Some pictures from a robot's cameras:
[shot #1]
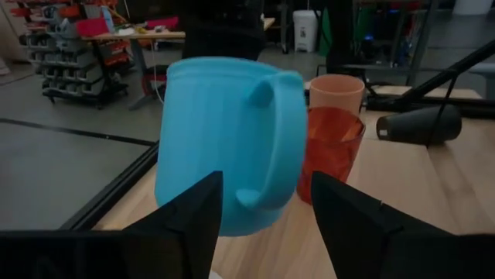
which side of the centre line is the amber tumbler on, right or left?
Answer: Right.
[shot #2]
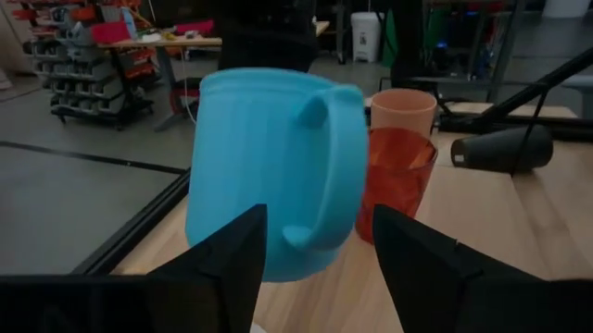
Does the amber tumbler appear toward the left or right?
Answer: Right.
